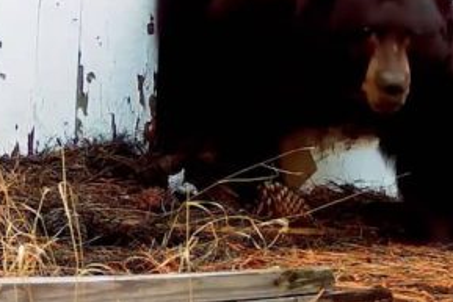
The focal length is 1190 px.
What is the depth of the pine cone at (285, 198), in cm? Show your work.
Edges: (255, 209), (310, 209)
Physical span: about 20.6 cm
Span in pixels = 310 - 255 = 55 px
Distance = focal length * physical span / span in pixels = 1190 * 20.6 / 55 = 445.7 cm
